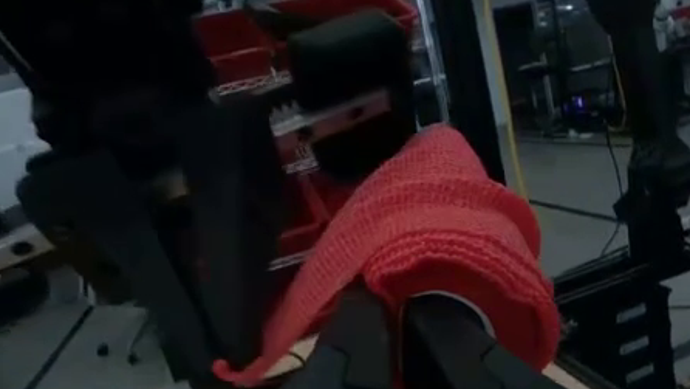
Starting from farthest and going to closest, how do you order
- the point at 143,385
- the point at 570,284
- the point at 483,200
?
the point at 143,385 > the point at 570,284 > the point at 483,200

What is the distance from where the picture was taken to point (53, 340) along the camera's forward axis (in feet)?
11.580

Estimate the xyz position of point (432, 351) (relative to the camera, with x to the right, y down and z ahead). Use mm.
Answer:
(13, 23, 73)

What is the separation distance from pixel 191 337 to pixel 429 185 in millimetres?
69

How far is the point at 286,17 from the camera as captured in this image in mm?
1923

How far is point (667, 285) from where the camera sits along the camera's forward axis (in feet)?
2.090

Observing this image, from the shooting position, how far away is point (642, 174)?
0.630m

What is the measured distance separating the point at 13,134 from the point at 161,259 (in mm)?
4932

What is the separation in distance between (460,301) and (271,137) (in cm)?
10.1

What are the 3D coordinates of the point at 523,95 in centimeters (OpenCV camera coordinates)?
(192.1, -106.2, 536.8)

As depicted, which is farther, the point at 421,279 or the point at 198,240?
the point at 198,240

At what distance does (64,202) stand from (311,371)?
0.114 metres

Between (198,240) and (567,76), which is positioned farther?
(567,76)

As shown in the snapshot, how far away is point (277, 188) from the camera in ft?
0.569

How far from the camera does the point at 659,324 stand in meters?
0.633

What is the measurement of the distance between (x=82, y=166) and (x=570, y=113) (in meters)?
5.772

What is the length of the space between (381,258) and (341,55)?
0.100 m

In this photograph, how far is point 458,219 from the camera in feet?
0.335

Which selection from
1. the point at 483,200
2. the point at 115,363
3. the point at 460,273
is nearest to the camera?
the point at 460,273

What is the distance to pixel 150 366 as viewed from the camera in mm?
2736

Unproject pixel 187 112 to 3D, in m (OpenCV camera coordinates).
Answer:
(-0.048, -0.025, 0.156)

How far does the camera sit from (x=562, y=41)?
514.5 centimetres

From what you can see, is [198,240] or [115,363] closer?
[198,240]
